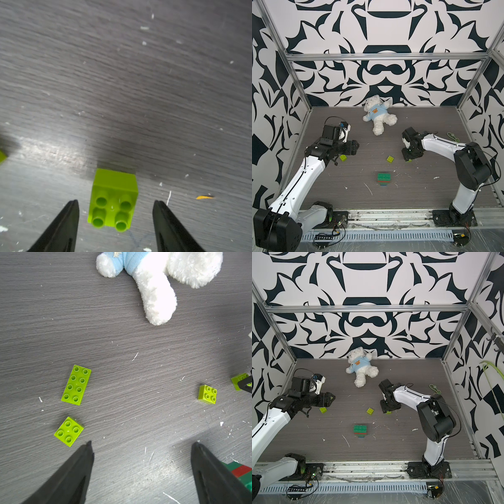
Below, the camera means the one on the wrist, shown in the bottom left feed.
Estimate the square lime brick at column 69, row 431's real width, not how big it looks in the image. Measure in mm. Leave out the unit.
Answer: 31
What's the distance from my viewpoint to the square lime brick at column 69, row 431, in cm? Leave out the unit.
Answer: 22.4
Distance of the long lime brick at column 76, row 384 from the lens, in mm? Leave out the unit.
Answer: 251
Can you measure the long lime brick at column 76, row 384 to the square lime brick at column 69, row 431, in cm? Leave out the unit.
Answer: 7.3
